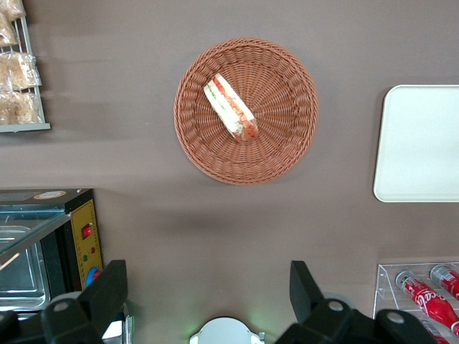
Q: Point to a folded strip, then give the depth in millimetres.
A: The camera can't see the folded strip from here.
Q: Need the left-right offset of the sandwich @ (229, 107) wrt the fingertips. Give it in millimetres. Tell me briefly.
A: The TCP must translate sideways to align with the sandwich @ (229, 107), by 11mm right.
